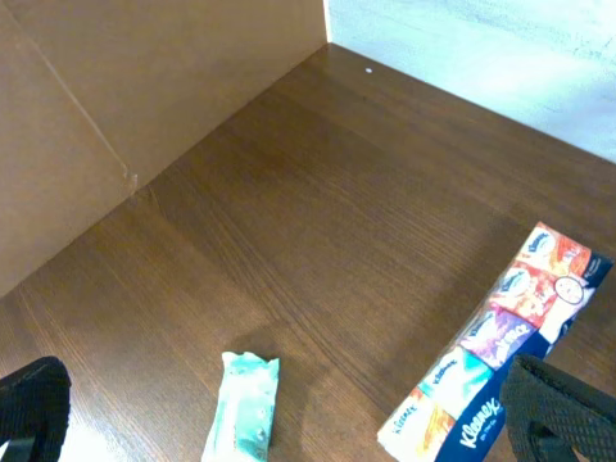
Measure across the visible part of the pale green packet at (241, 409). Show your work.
Actual size ~ 5.4 cm
Edge pixels: (217, 405), (272, 415)
Size in pixels = sqrt((272 - 217)**2 + (415 - 405)**2) = 56 px
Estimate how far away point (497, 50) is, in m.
0.527
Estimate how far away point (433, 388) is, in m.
0.355
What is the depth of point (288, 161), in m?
0.601
